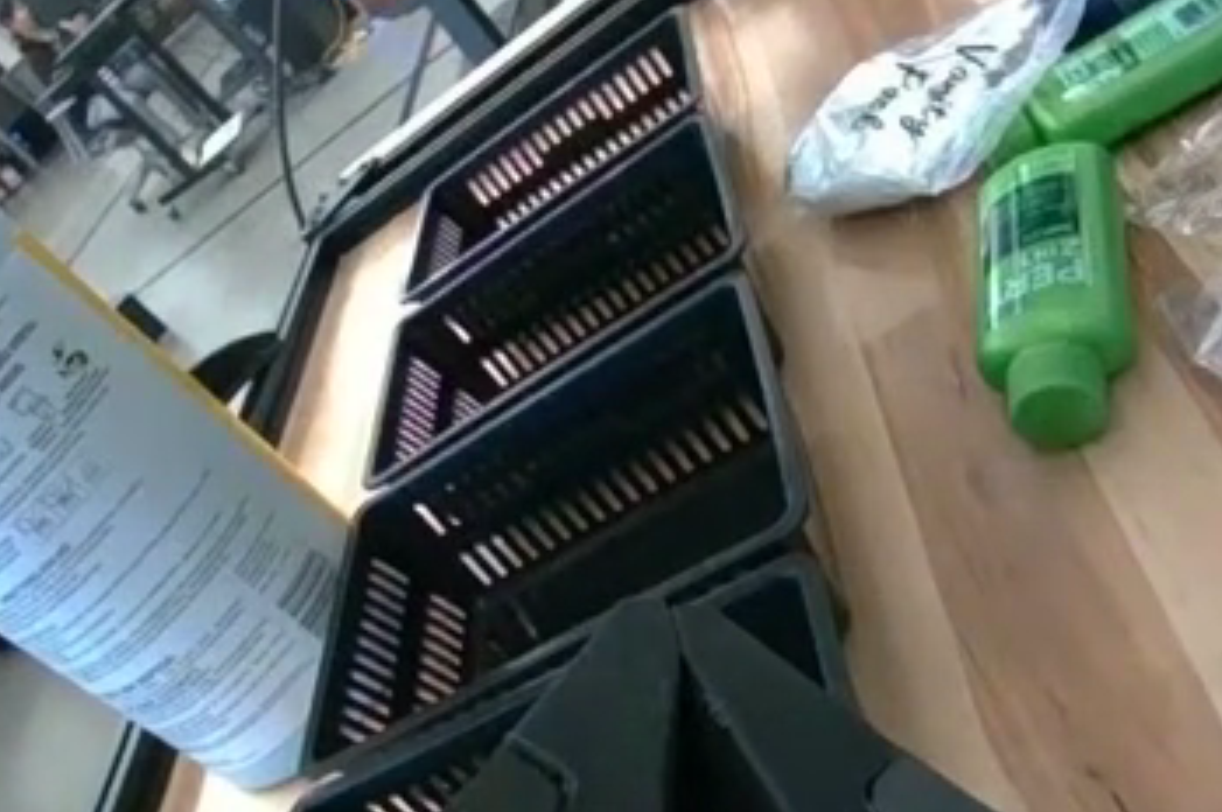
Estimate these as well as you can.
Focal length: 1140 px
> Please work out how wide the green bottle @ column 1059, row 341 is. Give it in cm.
Around 3.7 centimetres, I'd say.
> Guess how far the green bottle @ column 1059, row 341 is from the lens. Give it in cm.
Close to 27.7 centimetres.
